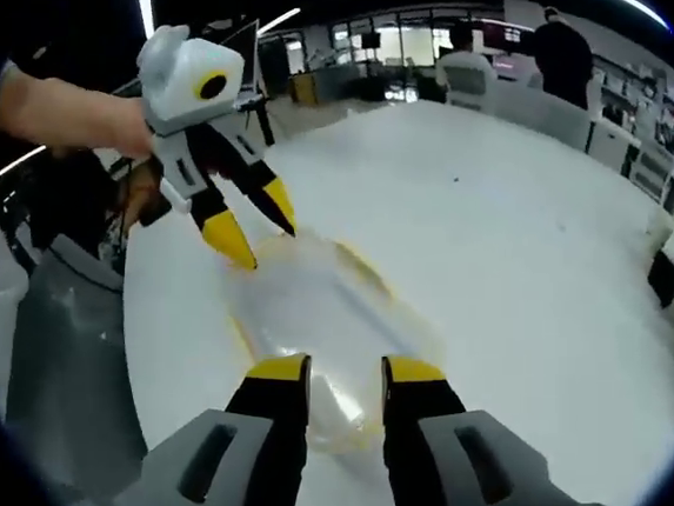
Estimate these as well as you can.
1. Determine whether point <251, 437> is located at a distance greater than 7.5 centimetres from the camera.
No.
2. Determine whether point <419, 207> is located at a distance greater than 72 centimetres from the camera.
No.
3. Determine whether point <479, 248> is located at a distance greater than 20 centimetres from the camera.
Yes.
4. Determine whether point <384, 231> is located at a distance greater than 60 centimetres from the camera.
No.
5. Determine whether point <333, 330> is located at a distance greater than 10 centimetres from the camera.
Yes.
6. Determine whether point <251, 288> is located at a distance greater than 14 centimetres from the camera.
Yes.
